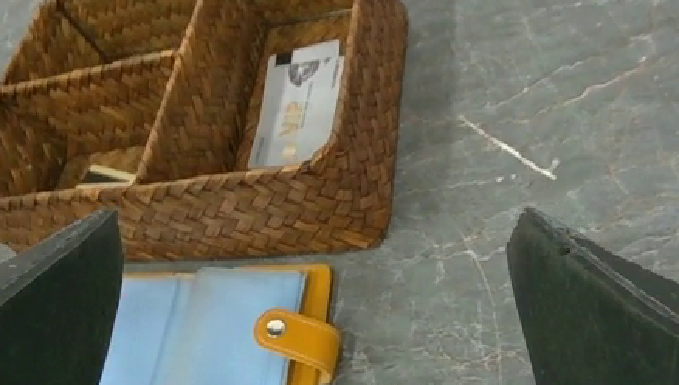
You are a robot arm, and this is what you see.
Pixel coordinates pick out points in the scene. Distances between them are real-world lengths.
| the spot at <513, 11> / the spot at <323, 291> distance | 21.1 cm |
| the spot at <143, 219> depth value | 35.7 cm |
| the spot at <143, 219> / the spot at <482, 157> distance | 18.5 cm |
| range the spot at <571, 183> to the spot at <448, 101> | 9.0 cm |
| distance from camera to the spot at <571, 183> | 33.7 cm |
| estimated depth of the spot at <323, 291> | 34.8 cm |
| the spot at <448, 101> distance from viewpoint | 39.3 cm |
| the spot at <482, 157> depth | 36.4 cm |
